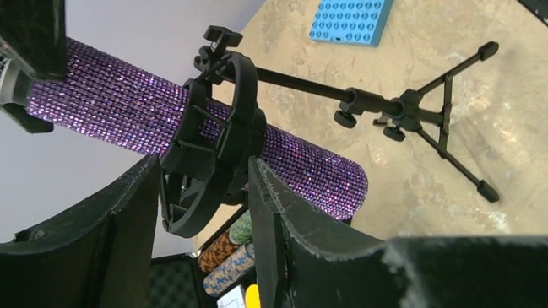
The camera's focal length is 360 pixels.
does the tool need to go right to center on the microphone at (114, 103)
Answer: No.
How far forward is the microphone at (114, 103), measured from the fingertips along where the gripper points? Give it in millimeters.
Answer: 27mm.
